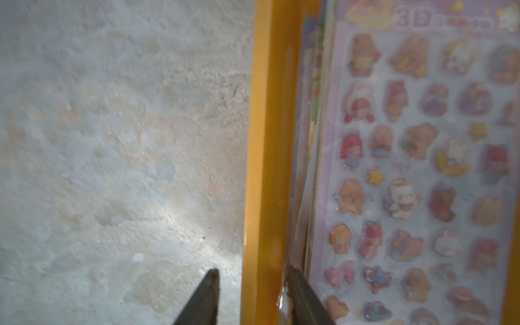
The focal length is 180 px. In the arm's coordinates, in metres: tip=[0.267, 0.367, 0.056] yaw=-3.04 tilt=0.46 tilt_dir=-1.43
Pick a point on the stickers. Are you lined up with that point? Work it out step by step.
Stickers: at (408, 155)
Where the gripper would land: (254, 274)
Gap right in the image ≈ 0.083 m
Gap up in the image ≈ 0.060 m
Image right, in the arm's axes = (cos(yaw), sin(yaw)) = (cos(-3.04), sin(-3.04)) = (-0.995, -0.101)
Image up, in the arm's axes = (-sin(yaw), cos(yaw)) = (0.101, -0.995)
Move = gap right * image right + gap up * image up = 0.083 * (-0.995, -0.101) + 0.060 * (0.101, -0.995) = (-0.077, -0.068) m
Goal = tip + move = (0.267, 0.367) + (-0.077, -0.068) = (0.190, 0.299) m
Distance to move = sqrt((-0.077)^2 + (-0.068)^2) = 0.103 m
Lined up (within 0.02 m)? 0.103 >= 0.02, so no
